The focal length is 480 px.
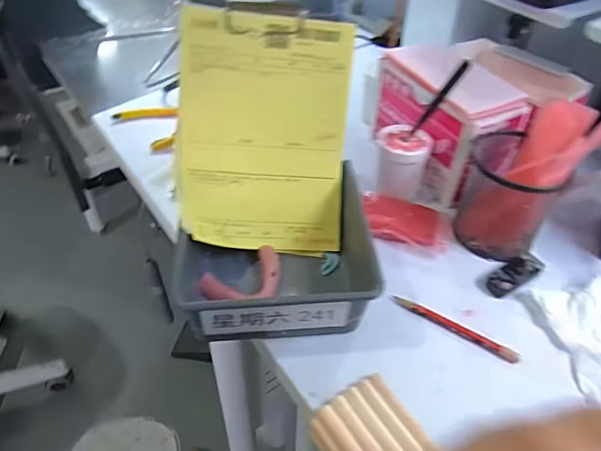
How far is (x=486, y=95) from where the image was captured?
0.647 metres

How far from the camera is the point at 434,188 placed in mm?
528

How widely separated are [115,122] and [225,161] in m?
0.263

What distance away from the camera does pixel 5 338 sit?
136.5cm

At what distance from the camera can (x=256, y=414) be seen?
800 mm

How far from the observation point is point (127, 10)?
1.100 metres

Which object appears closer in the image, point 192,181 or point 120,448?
point 192,181

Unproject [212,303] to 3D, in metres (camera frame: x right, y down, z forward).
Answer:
(-0.064, 0.057, 0.351)

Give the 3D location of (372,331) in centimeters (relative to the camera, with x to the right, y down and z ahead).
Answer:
(6.1, 9.0, 40.0)

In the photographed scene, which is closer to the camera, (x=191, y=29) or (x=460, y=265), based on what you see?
(x=191, y=29)

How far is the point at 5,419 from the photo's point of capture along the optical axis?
3.886ft

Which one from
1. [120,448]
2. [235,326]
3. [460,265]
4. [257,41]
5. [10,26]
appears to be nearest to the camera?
[235,326]

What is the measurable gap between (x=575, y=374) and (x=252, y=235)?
0.295 meters

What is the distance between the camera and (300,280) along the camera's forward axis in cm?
43.8

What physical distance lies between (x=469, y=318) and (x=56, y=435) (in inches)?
46.69

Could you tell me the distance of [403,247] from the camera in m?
0.461

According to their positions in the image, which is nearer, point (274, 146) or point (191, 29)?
point (191, 29)

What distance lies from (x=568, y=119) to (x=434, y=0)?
32.4cm

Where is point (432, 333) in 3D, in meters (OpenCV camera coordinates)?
(0.112, 0.091, 0.399)

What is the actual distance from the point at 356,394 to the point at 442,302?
0.420ft

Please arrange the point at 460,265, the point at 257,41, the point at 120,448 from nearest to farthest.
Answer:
the point at 257,41 < the point at 460,265 < the point at 120,448

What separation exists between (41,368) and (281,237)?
1050 millimetres

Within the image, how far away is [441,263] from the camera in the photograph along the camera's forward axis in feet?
1.507
